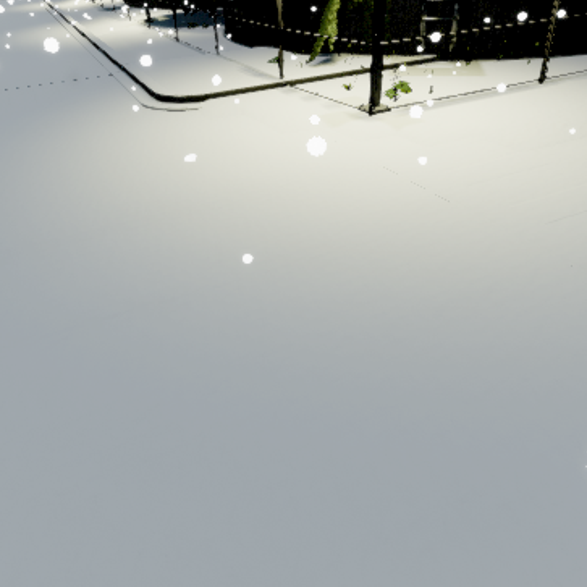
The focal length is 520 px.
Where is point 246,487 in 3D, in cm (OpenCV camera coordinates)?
(-36, 137, 400)

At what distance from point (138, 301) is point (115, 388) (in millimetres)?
1298

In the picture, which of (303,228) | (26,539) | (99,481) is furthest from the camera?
(303,228)

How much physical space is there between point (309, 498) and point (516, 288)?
3411 millimetres

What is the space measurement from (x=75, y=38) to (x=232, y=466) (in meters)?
25.4

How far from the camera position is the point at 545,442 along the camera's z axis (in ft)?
14.2

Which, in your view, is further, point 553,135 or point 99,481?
point 553,135

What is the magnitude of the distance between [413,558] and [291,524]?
78cm

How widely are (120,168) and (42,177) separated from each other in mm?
1390

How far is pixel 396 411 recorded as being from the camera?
455cm

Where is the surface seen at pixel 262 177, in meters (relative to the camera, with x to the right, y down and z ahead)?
(-0.53, -1.99, 8.57)

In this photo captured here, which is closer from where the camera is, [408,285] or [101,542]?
[101,542]

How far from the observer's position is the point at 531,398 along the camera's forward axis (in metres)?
4.69

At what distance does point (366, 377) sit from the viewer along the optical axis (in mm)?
4859

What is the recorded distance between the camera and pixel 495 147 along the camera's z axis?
941 centimetres

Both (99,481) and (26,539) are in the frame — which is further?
(99,481)

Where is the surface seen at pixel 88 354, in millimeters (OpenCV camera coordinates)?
(-2032, 587, 5086)

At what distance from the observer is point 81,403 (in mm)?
4603

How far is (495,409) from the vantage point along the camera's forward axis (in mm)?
4584

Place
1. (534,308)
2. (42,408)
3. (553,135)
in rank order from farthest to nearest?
(553,135) → (534,308) → (42,408)

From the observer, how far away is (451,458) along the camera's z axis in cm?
421

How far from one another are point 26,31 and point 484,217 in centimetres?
2927

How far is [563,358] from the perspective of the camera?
16.7ft
